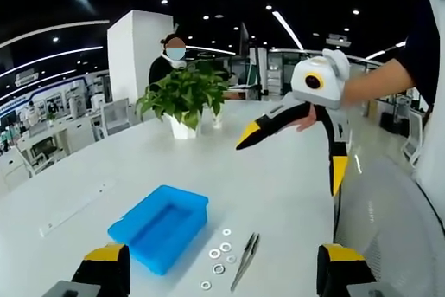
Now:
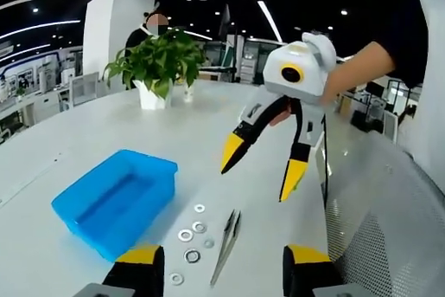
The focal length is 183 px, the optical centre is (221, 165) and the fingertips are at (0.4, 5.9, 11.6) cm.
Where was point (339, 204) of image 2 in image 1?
[348, 221]
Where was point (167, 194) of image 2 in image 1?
[201, 222]
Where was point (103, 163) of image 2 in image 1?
[147, 197]
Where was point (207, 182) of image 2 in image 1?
[234, 209]
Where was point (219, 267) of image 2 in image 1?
[238, 277]
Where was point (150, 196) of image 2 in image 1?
[188, 224]
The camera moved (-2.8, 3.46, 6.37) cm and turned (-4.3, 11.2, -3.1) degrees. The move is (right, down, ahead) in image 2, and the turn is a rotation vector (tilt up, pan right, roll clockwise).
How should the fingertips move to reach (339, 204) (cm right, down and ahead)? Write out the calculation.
Match in image 1: (348, 221)
Lens distortion: too large to triangulate
Depth by eye ≈ 28.0 cm
Right of the camera ≈ 21.5 cm
Down from the camera ≈ 7.1 cm
Offset = (right, down, depth) - fingertips = (21.5, 7.1, 28.0) - (0.4, 5.9, 11.6) = (21.1, 1.2, 16.4) cm
Between the fingers? no
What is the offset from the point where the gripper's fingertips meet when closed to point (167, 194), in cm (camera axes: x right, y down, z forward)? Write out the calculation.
Match in image 1: (201, 222)
Lens distortion: too large to triangulate
Depth by eye ≈ 25.8 cm
Right of the camera ≈ -8.0 cm
Down from the camera ≈ 4.2 cm
Offset = (right, down, depth) - fingertips = (-8.0, 4.2, 25.8) - (0.4, 5.9, 11.6) = (-8.4, -1.7, 14.2) cm
Between the fingers? no
